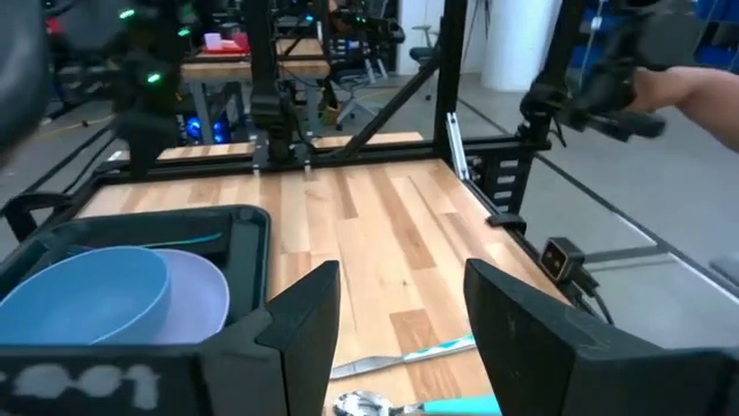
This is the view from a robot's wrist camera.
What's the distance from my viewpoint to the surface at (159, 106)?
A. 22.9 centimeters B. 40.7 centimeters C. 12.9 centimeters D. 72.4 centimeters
B. 40.7 centimeters
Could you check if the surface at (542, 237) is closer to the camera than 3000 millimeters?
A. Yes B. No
A. Yes
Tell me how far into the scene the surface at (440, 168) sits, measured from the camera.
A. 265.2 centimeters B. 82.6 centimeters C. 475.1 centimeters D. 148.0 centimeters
B. 82.6 centimeters
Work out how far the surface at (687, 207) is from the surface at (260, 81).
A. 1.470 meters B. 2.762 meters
B. 2.762 meters
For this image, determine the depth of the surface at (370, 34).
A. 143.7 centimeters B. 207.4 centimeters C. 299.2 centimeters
B. 207.4 centimeters
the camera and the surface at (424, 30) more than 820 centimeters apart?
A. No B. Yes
A. No
